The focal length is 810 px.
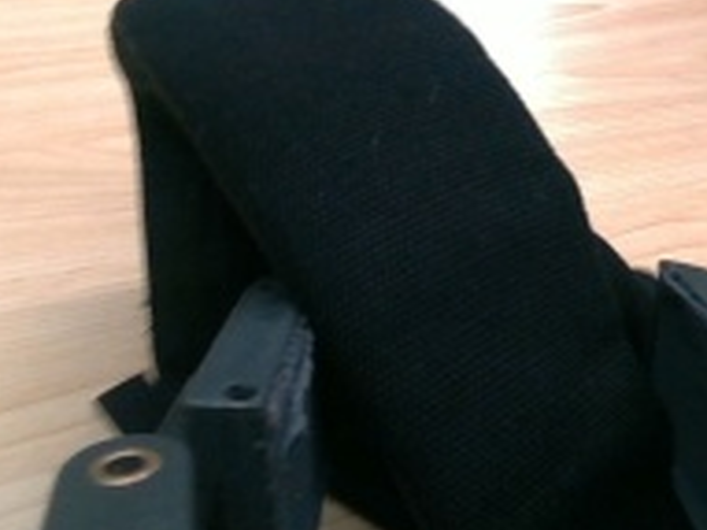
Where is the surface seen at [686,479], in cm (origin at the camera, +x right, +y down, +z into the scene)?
(4.0, 2.6, 9.4)

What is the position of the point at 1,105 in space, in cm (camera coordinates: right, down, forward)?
(-12.9, -5.9, 30.8)

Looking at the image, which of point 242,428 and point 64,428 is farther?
point 64,428

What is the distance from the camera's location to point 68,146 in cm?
29.8

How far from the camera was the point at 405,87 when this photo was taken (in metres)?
0.106

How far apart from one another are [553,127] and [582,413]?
26.7cm

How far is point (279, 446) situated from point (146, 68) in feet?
0.203

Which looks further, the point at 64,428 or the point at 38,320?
the point at 38,320

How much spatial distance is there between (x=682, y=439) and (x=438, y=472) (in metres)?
0.030

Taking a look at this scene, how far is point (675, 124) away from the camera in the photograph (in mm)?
361

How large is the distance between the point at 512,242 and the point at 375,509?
0.419 ft

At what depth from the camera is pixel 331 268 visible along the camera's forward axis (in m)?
0.094

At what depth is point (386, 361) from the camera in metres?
0.093

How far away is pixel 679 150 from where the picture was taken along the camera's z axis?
0.347 meters

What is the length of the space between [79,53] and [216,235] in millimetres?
208

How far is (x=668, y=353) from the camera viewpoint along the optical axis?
101 millimetres

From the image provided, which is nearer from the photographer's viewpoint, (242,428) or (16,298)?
(242,428)

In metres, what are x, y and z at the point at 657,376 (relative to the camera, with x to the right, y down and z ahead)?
(0.042, 0.015, 0.107)

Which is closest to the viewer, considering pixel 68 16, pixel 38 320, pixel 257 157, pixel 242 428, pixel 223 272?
pixel 242 428

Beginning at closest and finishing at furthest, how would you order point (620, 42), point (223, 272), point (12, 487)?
point (223, 272) → point (12, 487) → point (620, 42)

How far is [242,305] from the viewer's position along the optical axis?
0.097 metres

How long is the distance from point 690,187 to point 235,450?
0.303 metres

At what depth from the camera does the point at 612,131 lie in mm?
350
